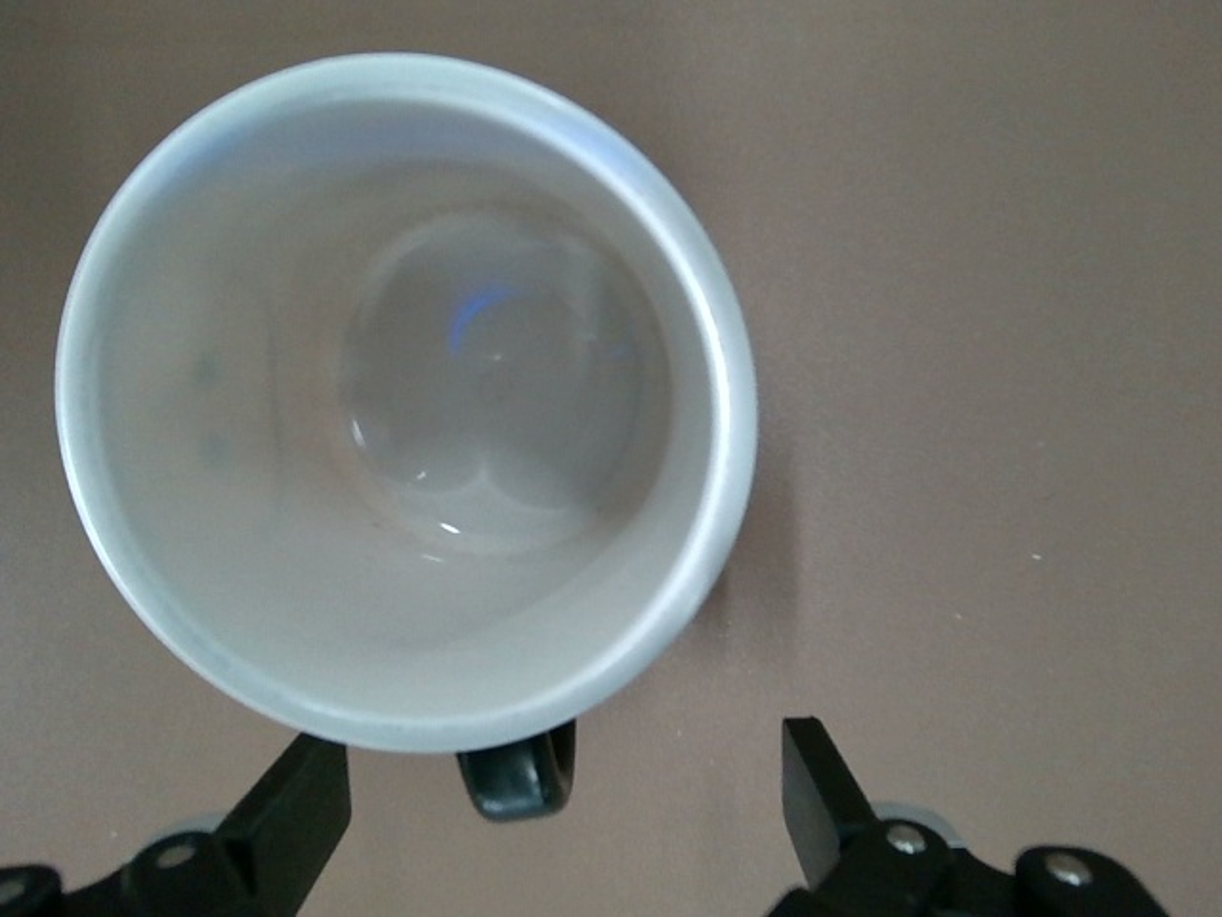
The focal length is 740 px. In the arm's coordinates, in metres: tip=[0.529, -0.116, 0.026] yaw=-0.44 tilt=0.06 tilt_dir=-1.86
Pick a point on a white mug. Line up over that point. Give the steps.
White mug: pixel (403, 402)
Where the gripper would land: (567, 730)
Gap right in the image ≈ -0.041 m
Gap up in the image ≈ 0.070 m
Image right, in the arm's axes = (cos(yaw), sin(yaw)) = (cos(-0.44), sin(-0.44)) = (0.905, -0.426)
Image up, in the arm's axes = (-sin(yaw), cos(yaw)) = (0.426, 0.905)
Move = gap right × image right + gap up × image up = -0.041 × (0.905, -0.426) + 0.070 × (0.426, 0.905) = (-0.007, 0.081) m
Goal = tip + move = (0.529, -0.116) + (-0.007, 0.081) = (0.522, -0.035) m
Length of the move = √((-0.007)² + 0.081²) = 0.081 m
Lined up already (within 0.02 m)? 0.081 ≥ 0.02, so no
